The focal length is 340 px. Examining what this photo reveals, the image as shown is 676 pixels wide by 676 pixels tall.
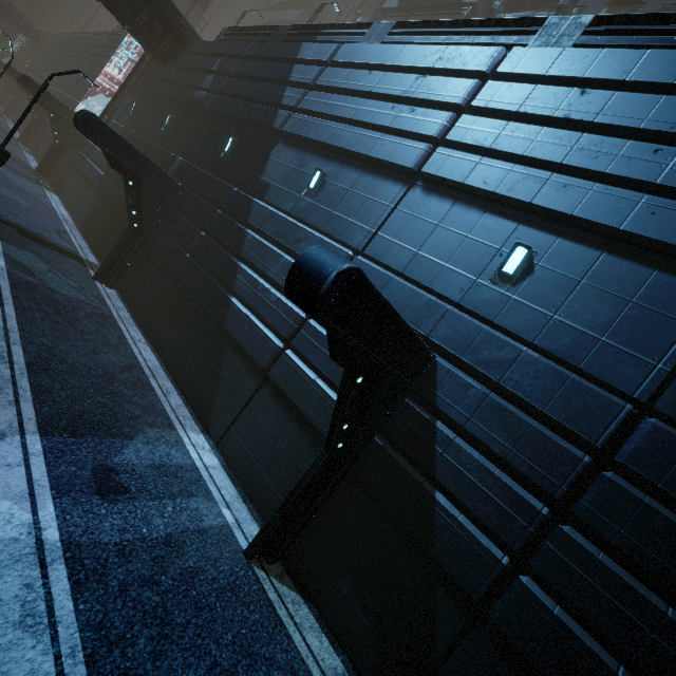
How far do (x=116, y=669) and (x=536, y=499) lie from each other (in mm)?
5566

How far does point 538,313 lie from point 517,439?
2.24m

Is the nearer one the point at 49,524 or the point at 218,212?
the point at 49,524

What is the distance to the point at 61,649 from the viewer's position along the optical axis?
3.44m

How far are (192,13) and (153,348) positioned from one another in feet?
133

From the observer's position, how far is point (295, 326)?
8.26 meters

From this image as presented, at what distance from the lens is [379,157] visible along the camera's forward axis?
8695mm

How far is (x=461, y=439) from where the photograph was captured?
5.71 metres

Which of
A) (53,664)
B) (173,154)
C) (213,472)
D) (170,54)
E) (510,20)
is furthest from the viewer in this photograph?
(170,54)

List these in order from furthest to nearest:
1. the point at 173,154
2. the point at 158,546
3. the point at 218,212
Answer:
the point at 173,154
the point at 218,212
the point at 158,546

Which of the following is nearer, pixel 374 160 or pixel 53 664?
pixel 53 664

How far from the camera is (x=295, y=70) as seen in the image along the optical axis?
40.0 ft

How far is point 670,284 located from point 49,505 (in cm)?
952

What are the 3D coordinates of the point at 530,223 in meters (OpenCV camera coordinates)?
(3.70, -2.20, 6.48)

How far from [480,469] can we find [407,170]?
6.79m

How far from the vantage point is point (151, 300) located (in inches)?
479

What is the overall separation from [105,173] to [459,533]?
23.6m

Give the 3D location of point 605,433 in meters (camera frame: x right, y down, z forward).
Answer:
(3.78, 1.35, 4.78)

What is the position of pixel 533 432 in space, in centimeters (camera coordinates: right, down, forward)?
(301, 145, 519)

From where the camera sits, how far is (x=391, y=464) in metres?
6.05

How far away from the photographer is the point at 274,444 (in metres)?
7.65

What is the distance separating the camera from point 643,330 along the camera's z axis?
5.12 m
